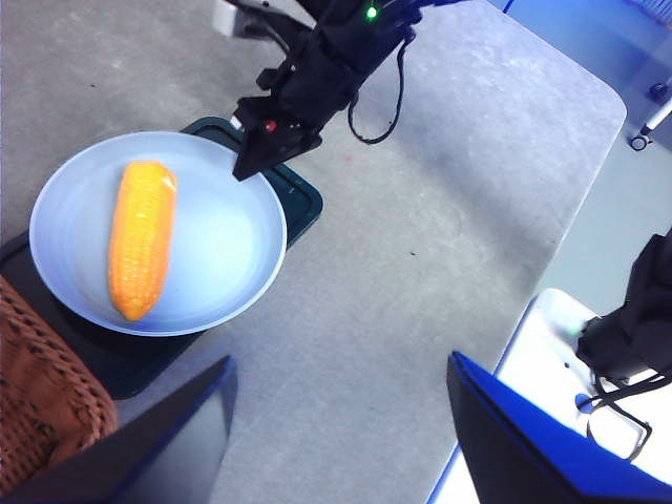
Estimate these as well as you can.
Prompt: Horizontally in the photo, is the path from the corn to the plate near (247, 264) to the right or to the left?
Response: Right.

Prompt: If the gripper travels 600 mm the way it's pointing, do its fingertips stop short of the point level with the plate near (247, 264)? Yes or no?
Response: No.

